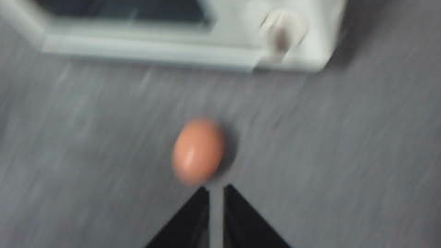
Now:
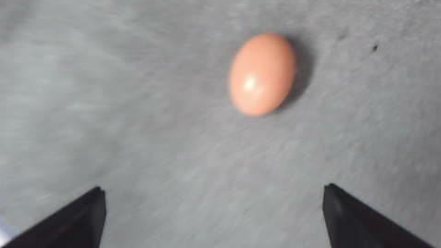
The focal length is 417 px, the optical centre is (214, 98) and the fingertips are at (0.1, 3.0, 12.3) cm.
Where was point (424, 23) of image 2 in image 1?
[307, 102]
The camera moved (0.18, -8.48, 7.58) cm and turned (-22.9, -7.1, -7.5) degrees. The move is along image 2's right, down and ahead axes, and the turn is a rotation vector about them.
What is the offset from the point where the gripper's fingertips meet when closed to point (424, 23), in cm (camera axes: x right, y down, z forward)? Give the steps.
Same point in image 1: (307, 102)
Lens distortion: small
Without the rotation = (307, 102) rotated by (22.9, 7.1, 7.5) degrees = (383, -59)
Parallax in y = -59 - 23 = -82 px
Pixels from centre = -59 - 98 = -157 px
Depth = (focal length * move down - pixels from centre * move ahead) / parallax = (417 * (-8.48) - (-157) * 7.58) / (-82) = (-3536.16 - (-1190.06)) / (-82) = -2346.1 / (-82) = 28.6 cm
Right of the camera = (x - centre x) * depth / focal length = (424 - 214) * 28.6 / 417 = 14.4 cm
Down from the camera = (y - centre y) * depth / focal length = (23 - 98) * 28.6 / 417 = -5.1 cm
Offset = (right, down, depth) - fingertips = (14.4, -5.1, 28.6) - (0.1, 3.0, 12.3) = (14.3, -8.1, 16.3) cm
Would the fingertips close on that exact spot? no
